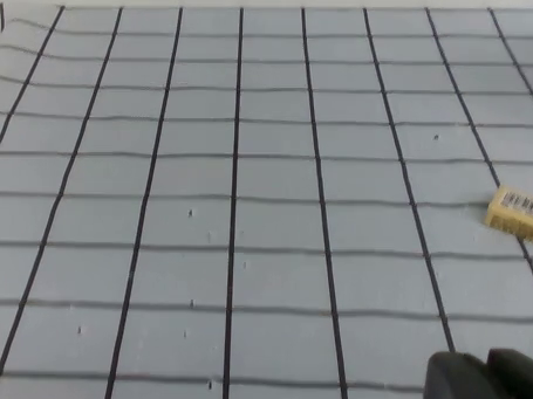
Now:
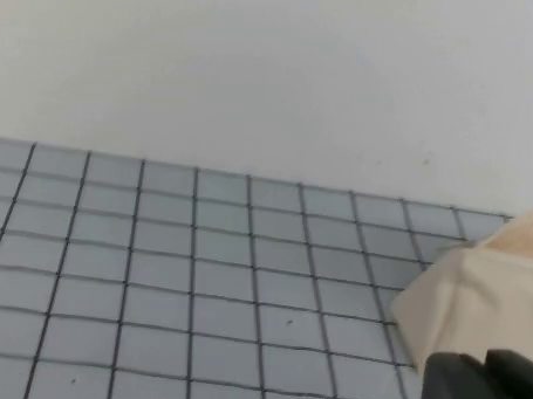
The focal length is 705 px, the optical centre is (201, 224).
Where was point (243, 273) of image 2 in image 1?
[372, 97]
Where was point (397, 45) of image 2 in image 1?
out of view
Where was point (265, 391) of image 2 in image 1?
[416, 205]
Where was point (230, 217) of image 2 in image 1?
[348, 48]
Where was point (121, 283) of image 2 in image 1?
[232, 121]
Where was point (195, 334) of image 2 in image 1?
[323, 159]
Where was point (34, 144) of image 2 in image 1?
[122, 7]
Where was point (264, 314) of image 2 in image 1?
[402, 132]
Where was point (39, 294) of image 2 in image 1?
[142, 139]
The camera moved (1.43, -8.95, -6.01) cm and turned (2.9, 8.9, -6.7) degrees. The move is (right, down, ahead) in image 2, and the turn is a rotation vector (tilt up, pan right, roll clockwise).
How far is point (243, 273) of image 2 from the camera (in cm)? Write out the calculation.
In image 1: (372, 97)
Lens distortion: small
With the camera's turn undone = (372, 97) rotated by (-2.9, -8.9, 6.7) degrees = (270, 150)
Shift in y = 150 - 273 = -123 px
Pixels from centre = 150 - 224 = -74 px
Depth = (focal length * move down - pixels from centre * move ahead) / shift = (705 * (-8.95) - (-74) * (-6.01)) / (-123) = (-6309.75 - 444.74) / (-123) = -6754.49 / (-123) = 54.9 cm
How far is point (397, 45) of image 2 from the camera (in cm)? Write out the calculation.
In image 1: out of view, so can't triangulate
Depth by eye ~ 58.0 cm
